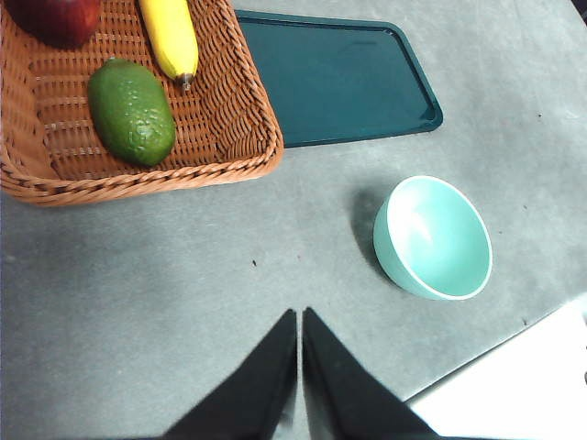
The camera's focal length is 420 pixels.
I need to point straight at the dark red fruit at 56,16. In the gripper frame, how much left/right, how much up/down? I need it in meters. 0.176m left / 0.104m up.
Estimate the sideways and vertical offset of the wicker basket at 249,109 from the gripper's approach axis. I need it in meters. 0.044m left / 0.037m up.
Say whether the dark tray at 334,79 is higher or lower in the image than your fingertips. Higher.
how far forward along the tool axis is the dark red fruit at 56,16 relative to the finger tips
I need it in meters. 0.227m.
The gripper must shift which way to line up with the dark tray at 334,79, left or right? Right.
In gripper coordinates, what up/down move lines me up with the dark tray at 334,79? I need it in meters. 0.056m up.
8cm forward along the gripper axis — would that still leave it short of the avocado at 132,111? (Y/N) Y.
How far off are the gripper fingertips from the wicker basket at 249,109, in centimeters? 25.7cm.
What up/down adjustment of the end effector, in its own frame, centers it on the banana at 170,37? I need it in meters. 0.092m up.
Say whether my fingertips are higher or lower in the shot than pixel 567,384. Higher.
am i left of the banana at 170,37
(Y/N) N.
